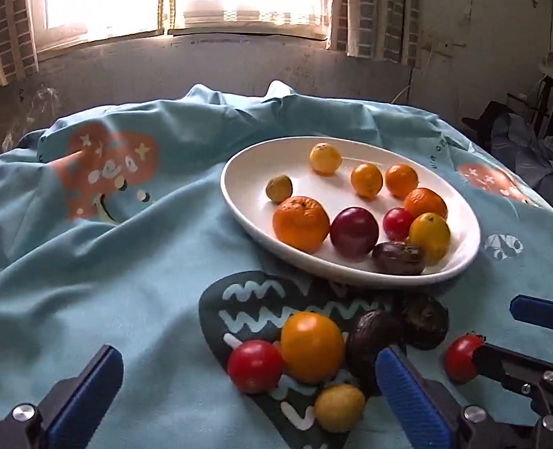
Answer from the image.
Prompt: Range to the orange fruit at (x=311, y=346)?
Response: About 0.156 meters

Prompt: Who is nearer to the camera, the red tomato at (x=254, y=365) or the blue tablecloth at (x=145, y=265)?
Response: The red tomato

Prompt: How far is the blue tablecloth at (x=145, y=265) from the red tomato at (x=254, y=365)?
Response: About 0.127 meters

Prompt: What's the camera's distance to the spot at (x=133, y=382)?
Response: About 0.144 meters

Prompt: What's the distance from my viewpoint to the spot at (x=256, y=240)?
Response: About 0.227 meters

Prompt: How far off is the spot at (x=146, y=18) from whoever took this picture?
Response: About 0.788 meters

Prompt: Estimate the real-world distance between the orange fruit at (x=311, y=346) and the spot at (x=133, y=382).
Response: About 0.100 meters

